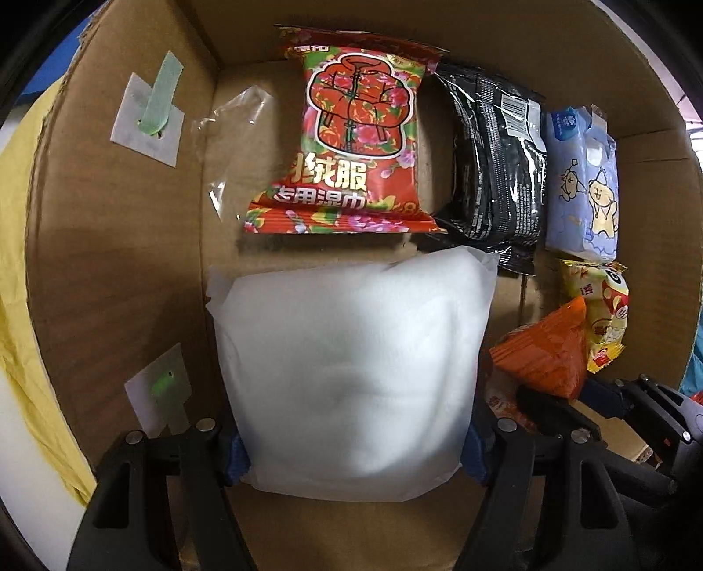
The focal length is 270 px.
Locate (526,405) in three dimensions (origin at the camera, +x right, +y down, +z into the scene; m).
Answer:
(0.078, 0.049, 0.095)

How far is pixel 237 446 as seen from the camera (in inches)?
2.76

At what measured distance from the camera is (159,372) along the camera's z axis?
0.279 feet

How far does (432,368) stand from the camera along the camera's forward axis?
71 mm

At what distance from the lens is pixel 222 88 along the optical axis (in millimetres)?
101

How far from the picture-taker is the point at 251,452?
76mm

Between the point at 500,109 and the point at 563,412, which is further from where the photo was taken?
the point at 500,109

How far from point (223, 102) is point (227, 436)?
0.154m

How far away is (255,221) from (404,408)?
0.083 metres

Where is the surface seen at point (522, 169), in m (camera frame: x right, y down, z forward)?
(0.087, -0.066, 0.108)

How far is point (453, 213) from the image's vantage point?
0.122 m

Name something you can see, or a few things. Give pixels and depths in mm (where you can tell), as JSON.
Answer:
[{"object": "red flowered packet", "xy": [351, 140], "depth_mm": 88}, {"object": "plain white packet", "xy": [351, 374], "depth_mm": 70}, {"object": "yellow cloth", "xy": [17, 263]}, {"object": "cardboard box", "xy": [110, 263]}]

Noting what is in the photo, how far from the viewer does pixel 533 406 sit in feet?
0.303

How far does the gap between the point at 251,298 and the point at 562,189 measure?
0.161 metres

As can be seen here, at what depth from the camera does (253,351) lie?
0.231ft

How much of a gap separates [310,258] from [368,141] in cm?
6.0

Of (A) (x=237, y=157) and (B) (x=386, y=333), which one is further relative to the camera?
(A) (x=237, y=157)

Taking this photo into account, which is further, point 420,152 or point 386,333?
point 420,152
